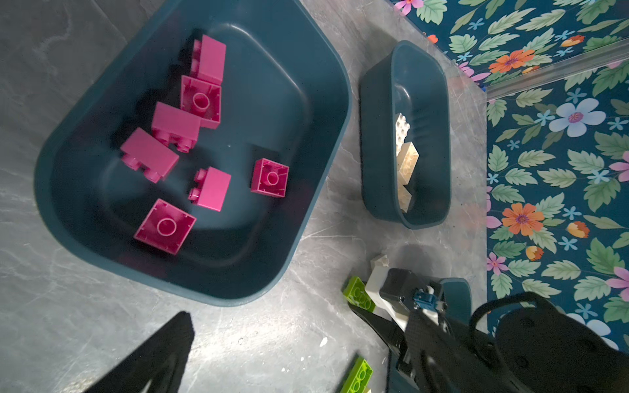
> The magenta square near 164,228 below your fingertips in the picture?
No.
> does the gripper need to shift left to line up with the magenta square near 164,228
Yes.
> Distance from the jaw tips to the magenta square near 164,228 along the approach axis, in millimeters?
89
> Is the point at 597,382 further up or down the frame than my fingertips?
Down.
